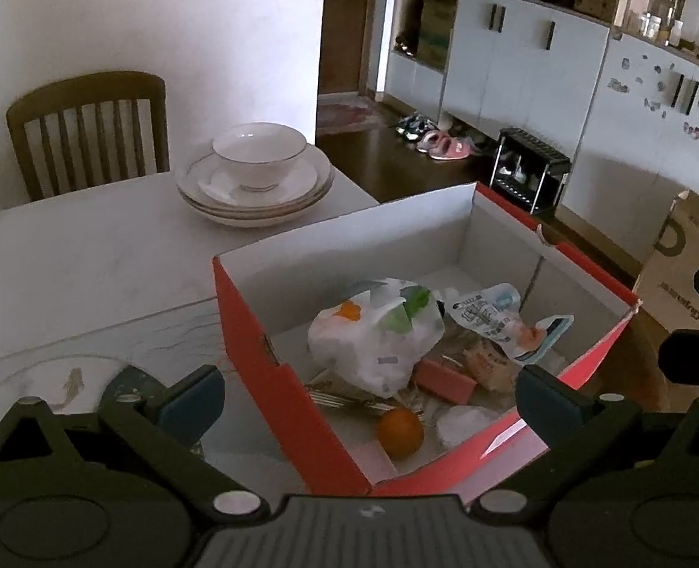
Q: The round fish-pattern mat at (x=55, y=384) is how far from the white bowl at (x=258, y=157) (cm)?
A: 31.7 centimeters
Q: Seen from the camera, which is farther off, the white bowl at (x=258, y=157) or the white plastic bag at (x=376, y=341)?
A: the white bowl
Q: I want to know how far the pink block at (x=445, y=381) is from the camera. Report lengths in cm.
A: 32.9 centimeters
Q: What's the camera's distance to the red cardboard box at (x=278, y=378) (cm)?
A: 25.1 centimeters
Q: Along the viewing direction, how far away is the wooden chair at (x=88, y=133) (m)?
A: 0.946 meters
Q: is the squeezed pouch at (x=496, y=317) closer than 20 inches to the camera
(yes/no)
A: yes
